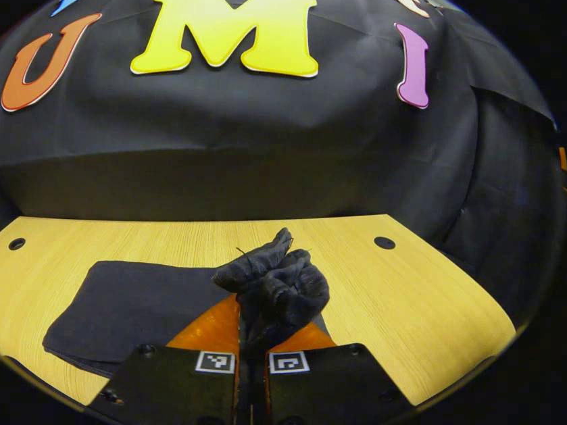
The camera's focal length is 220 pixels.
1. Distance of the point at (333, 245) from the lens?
around 42.1 cm
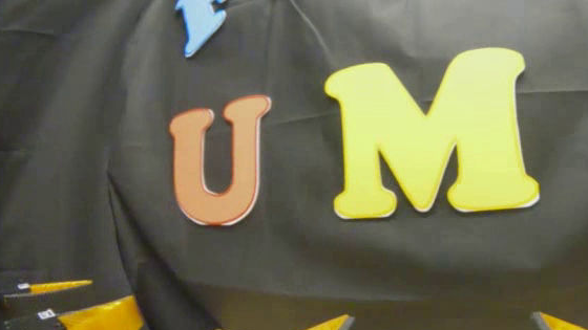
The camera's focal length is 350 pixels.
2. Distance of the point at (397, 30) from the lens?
around 56.5 cm
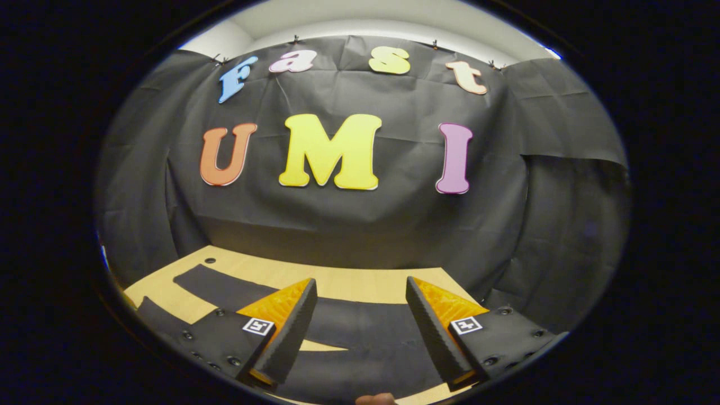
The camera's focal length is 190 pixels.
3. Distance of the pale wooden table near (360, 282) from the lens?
around 58.1 cm
